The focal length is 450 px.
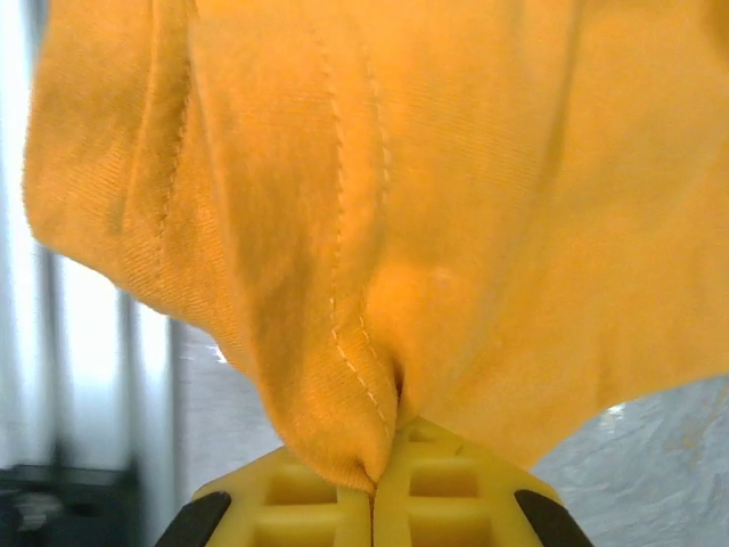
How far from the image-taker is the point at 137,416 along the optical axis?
0.553ft

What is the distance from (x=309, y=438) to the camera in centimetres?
7.0

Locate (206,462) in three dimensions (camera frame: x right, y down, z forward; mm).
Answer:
(-61, 72, 170)

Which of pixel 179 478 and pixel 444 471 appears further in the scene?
pixel 179 478

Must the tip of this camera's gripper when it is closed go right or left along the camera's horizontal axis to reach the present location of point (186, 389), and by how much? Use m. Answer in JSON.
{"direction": "left", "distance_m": 0.069}

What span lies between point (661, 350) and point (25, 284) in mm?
229

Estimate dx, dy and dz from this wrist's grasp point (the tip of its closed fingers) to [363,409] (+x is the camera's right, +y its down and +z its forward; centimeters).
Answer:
(-0.1, -1.3, -2.1)

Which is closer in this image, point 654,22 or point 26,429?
point 654,22

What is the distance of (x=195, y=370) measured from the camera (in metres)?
0.165

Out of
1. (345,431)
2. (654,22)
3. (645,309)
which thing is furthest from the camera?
(645,309)

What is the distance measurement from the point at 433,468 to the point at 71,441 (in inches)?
6.44

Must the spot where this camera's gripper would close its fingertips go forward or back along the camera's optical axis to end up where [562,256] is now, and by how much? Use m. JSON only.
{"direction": "forward", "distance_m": 0.052}

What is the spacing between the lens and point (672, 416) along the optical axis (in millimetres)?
164

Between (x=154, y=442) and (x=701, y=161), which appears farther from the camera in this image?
(x=154, y=442)

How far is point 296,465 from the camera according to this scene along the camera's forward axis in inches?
2.83

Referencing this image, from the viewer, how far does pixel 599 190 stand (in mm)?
138

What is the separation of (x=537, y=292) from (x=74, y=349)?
0.552 ft

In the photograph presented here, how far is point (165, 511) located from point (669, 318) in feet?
0.655

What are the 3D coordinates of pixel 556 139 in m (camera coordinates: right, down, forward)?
(0.056, -0.040, 0.131)

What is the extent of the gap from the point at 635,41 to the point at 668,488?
159 mm

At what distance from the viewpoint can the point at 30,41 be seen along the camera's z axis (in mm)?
150

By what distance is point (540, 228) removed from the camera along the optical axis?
14.0 cm

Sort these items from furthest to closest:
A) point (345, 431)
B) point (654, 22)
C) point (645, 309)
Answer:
1. point (645, 309)
2. point (654, 22)
3. point (345, 431)

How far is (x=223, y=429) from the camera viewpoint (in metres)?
0.168

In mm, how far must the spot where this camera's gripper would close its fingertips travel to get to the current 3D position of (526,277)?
80

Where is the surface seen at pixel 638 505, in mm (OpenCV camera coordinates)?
(105, 89, 169)

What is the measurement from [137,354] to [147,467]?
4.6cm
